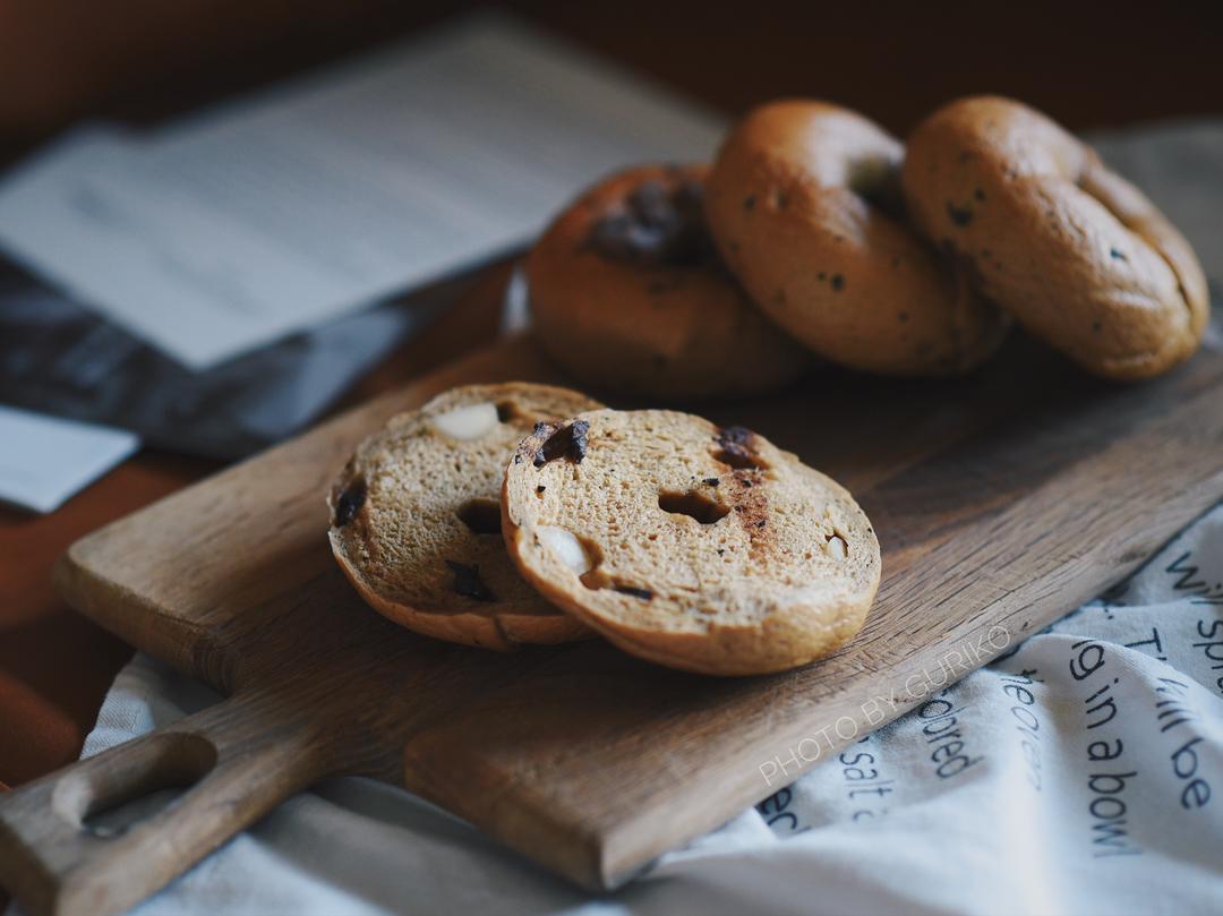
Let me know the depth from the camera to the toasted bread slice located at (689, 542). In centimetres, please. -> 47.0 centimetres
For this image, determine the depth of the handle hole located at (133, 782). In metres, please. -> 0.452 metres
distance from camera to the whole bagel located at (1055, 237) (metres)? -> 0.526 metres
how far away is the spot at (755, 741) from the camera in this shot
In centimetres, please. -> 45.0 centimetres
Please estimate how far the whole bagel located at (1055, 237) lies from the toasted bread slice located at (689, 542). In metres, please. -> 0.139 metres
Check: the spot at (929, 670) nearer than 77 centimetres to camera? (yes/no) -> yes
